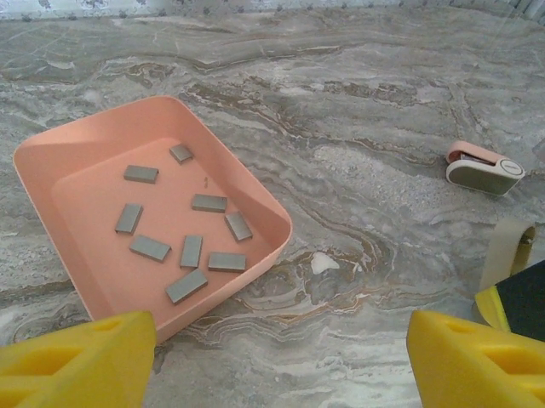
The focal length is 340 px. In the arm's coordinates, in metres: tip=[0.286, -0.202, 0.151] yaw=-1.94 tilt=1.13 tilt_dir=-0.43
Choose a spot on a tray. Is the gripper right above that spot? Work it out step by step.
Tray: pixel (85, 191)
Where the gripper would land: (252, 404)
Offset right in the picture ≈ -0.144 m
Offset up in the picture ≈ 0.146 m
Picture right, in the arm's axes = (cos(yaw), sin(yaw)) = (cos(-1.94), sin(-1.94)) = (-0.361, -0.933)
Picture up, in the arm's axes = (-sin(yaw), cos(yaw)) = (0.933, -0.361)
Move = offset right * picture right + offset up * picture up = -0.144 * (-0.361, -0.933) + 0.146 * (0.933, -0.361) = (0.188, 0.082) m
Goal = tip + move = (0.286, -0.202) + (0.188, 0.082) = (0.474, -0.120) m
Length of the move = sqrt(0.188^2 + 0.082^2) = 0.205 m
Lined up (within 0.02 m)? 0.205 >= 0.02, so no
